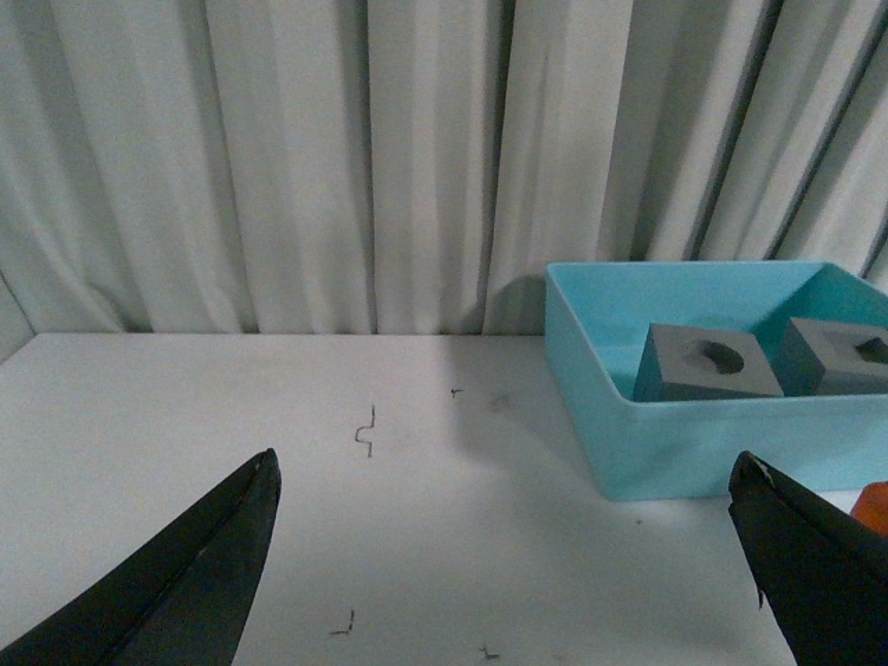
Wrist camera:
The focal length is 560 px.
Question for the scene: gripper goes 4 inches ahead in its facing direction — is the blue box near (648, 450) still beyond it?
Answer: yes
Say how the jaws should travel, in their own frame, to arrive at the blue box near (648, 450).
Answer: right 5.5 inches; down 7.8 inches; forward 8.9 inches
